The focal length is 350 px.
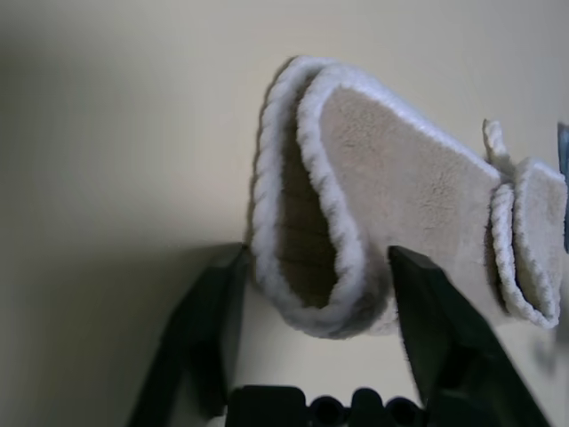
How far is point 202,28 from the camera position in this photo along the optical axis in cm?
12.8

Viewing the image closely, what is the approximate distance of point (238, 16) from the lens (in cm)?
13.9

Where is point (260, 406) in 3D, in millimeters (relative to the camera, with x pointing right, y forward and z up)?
(-4, 59, -32)

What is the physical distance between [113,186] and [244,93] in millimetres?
63

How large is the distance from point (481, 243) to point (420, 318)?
168 millimetres

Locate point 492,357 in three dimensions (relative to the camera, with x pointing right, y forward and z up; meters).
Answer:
(0.042, 0.070, -0.028)

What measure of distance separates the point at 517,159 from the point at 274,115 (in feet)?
1.075

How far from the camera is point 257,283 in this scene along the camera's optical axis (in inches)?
5.39

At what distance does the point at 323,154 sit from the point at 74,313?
9.9 centimetres

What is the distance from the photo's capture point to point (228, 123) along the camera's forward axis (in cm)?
13.4

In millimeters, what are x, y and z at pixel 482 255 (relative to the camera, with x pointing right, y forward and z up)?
(131, 231, -26)

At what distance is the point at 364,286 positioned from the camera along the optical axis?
12.5 centimetres

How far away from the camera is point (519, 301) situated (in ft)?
0.756

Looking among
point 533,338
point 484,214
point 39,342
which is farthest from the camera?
point 533,338

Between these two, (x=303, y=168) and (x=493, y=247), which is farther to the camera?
(x=493, y=247)

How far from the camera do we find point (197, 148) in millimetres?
125

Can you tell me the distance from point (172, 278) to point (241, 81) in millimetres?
80

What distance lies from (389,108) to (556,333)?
42.3 cm

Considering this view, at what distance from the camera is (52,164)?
96mm

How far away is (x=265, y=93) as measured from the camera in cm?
14.6

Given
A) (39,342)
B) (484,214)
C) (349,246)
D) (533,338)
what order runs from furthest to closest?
(533,338) > (484,214) > (349,246) > (39,342)

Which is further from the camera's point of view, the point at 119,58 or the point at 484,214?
the point at 484,214
